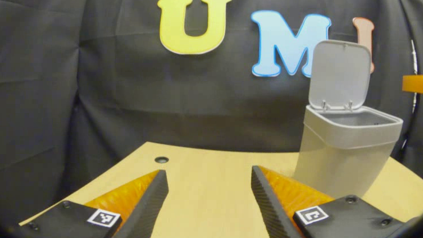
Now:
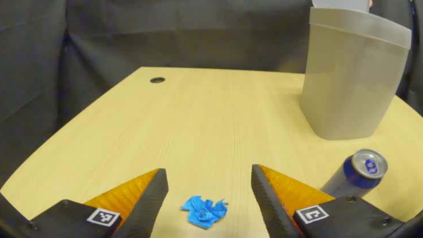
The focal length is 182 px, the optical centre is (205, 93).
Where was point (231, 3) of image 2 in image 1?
[233, 88]
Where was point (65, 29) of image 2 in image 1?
[76, 92]
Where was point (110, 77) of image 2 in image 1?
[118, 146]
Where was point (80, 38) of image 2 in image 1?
[90, 104]
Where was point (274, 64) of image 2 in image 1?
[271, 146]
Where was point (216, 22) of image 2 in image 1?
[218, 107]
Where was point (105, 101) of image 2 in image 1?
[112, 178]
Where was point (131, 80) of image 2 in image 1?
[137, 155]
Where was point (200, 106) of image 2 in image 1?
[197, 194]
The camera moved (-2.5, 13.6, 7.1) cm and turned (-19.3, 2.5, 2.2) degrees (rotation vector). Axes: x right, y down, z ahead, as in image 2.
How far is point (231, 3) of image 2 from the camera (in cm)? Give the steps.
In image 1: (233, 88)
Lens distortion: too large to triangulate
Depth by eye ≈ 67.2 cm
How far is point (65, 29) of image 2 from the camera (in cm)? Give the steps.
In image 1: (76, 92)
Lens distortion: too large to triangulate
Depth by eye ≈ 74.4 cm
